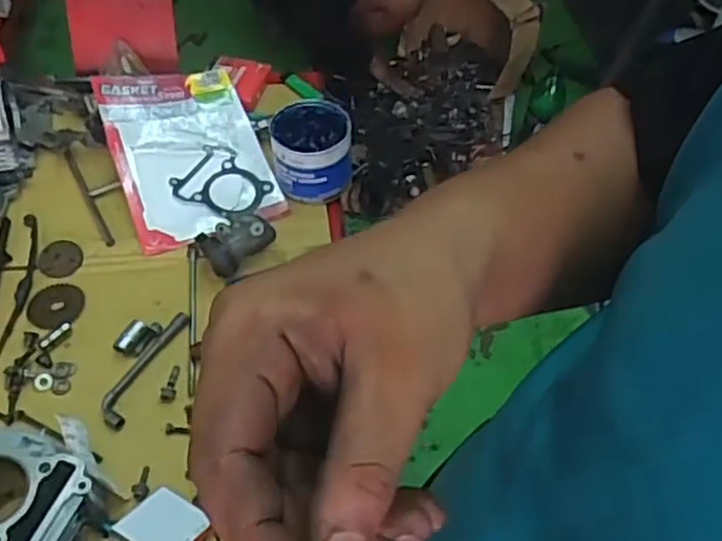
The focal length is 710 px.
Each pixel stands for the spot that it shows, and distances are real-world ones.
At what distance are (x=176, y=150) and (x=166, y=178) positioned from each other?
0.047 meters

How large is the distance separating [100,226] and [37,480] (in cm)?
37.1

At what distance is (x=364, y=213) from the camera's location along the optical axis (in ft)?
6.006

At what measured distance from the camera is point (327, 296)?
0.215 meters

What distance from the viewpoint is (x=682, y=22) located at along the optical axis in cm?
255.8

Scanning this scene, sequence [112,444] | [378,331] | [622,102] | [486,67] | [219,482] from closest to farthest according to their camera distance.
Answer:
[219,482] < [378,331] < [622,102] < [112,444] < [486,67]

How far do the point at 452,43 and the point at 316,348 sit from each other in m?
2.314

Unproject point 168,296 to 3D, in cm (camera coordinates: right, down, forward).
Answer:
(-22.8, 3.0, 84.2)

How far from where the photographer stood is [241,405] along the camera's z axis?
19.6 cm

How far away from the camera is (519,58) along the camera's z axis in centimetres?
215.4

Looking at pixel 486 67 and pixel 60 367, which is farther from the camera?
pixel 486 67

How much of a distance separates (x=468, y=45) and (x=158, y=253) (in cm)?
179.9

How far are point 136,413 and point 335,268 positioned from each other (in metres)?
0.577

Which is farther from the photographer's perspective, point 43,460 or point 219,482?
point 43,460

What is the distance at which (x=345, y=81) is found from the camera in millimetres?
2155

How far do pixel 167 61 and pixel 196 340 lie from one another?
0.540 metres

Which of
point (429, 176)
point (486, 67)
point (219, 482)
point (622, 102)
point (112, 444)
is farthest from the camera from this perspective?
point (486, 67)

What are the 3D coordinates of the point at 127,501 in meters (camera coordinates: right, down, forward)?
(-0.221, 0.219, 0.675)

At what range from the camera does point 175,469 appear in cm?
69.9

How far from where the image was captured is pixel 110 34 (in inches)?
43.53

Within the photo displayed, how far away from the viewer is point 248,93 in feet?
3.461

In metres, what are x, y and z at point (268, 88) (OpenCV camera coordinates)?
(-0.139, -0.273, 1.067)

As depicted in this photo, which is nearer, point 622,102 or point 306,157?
point 622,102
